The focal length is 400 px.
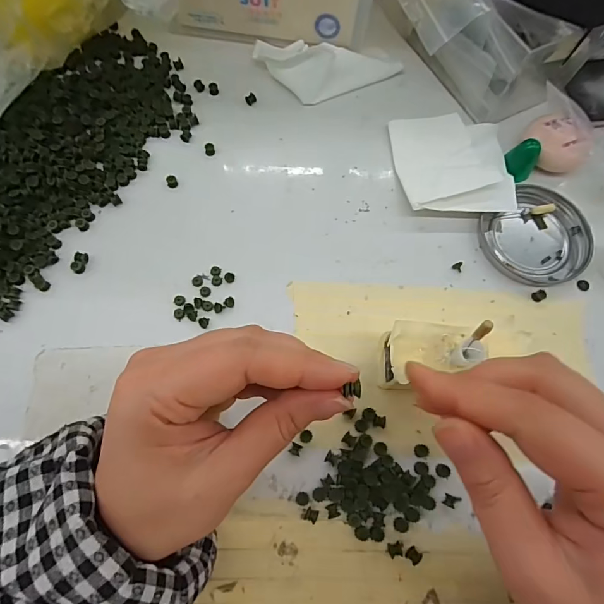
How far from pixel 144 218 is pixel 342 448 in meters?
0.208

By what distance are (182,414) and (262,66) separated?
0.311 metres

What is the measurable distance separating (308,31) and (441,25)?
4.29 inches

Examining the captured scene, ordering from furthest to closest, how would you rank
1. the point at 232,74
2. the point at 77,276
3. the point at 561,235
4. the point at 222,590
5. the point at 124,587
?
the point at 232,74 > the point at 561,235 > the point at 77,276 > the point at 222,590 > the point at 124,587

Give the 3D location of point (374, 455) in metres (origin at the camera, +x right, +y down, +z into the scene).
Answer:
(0.043, 0.092, 0.240)

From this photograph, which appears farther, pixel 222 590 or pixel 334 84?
pixel 334 84

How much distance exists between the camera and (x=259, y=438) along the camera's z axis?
15.9cm

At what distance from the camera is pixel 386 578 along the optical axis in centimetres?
22.1

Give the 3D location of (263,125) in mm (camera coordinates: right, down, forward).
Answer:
(-31, -142, 323)

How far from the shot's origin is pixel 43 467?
16.2cm

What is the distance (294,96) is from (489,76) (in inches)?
5.89

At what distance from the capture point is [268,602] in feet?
0.707

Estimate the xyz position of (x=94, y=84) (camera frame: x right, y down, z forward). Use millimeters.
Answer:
(-165, -172, 319)

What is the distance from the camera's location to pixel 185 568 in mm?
167

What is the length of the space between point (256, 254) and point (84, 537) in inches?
7.51

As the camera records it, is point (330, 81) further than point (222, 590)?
Yes

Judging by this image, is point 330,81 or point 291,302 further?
point 330,81

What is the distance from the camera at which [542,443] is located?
0.130 m

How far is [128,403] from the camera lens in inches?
5.54

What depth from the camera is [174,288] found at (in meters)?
0.269

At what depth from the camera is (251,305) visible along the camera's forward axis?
27.1cm

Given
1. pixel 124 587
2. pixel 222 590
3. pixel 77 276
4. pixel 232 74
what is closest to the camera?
pixel 124 587

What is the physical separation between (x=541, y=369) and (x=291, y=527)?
0.526 feet
